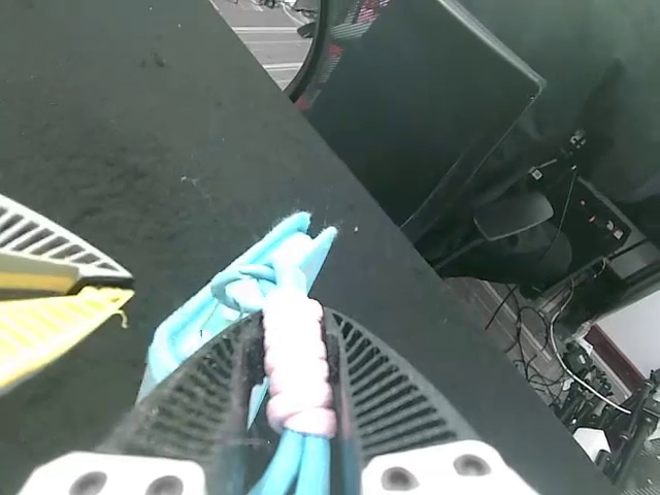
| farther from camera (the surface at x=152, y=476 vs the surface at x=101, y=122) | The surface at x=101, y=122. |
